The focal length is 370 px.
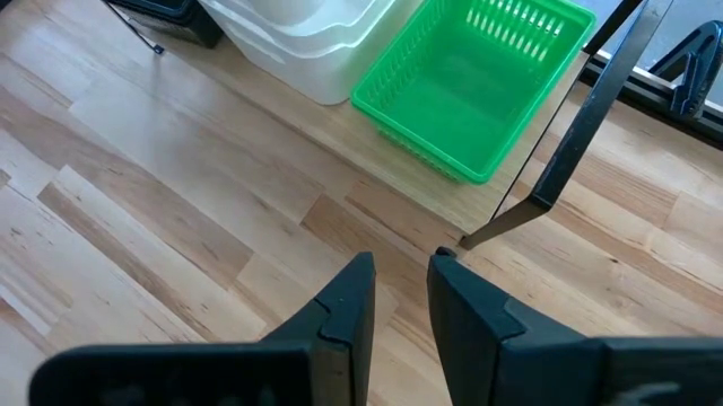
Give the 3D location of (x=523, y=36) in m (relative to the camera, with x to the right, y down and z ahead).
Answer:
(0.129, -0.139, 0.302)

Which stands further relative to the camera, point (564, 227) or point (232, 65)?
point (232, 65)

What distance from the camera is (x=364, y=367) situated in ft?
0.261

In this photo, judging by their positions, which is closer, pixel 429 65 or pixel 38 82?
pixel 429 65

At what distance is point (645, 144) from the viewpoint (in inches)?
13.56

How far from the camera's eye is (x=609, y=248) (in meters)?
0.324

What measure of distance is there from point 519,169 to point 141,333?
1.196 ft

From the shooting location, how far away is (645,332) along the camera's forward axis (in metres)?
0.305

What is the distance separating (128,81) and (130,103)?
0.029 metres

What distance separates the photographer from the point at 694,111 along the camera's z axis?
32.1 centimetres

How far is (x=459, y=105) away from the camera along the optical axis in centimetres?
31.8

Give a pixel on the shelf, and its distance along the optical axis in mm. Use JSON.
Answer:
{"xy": [582, 113], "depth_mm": 163}

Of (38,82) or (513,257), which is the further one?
(38,82)

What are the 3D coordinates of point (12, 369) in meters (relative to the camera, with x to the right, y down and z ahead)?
(-0.324, 0.150, 0.333)

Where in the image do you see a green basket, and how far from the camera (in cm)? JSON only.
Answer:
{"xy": [469, 85], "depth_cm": 32.1}

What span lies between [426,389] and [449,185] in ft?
0.563

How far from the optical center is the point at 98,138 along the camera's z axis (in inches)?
15.38

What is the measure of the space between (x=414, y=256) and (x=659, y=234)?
219 mm

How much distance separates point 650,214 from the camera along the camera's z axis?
329mm
